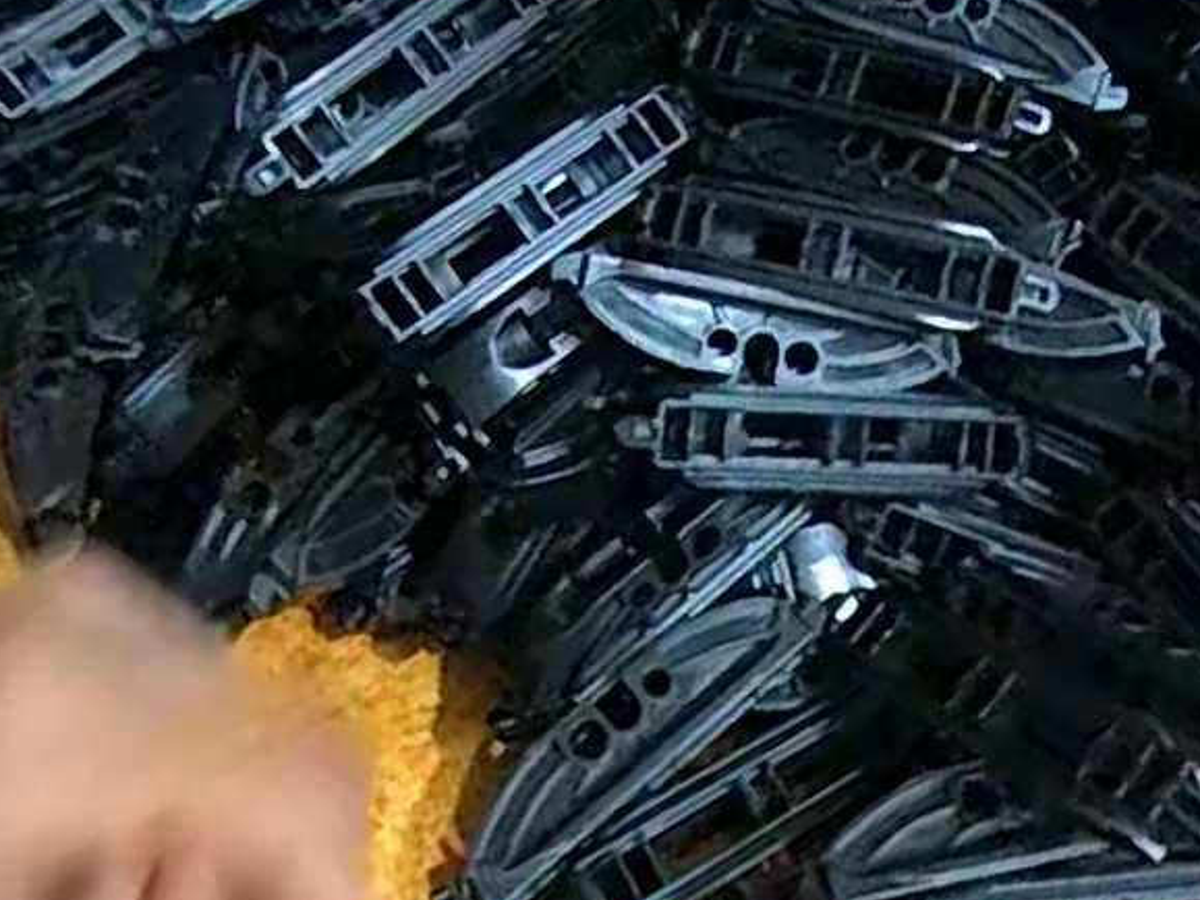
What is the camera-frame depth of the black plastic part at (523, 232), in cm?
25.1
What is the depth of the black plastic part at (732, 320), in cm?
25.1
